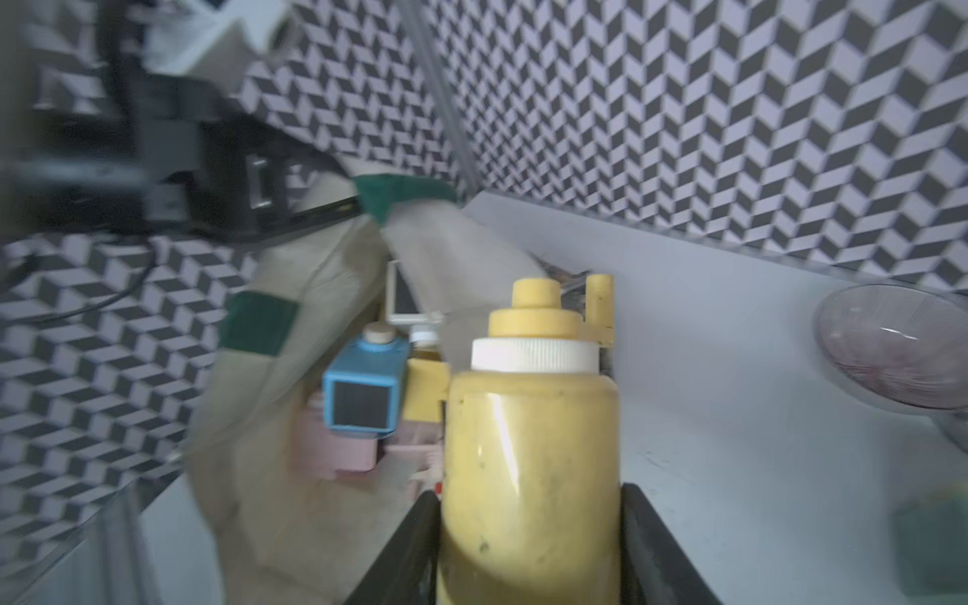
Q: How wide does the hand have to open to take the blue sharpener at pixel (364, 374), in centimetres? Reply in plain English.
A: 6.2 centimeters or so.
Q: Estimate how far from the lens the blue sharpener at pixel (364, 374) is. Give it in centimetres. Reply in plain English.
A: Its depth is about 26.4 centimeters.
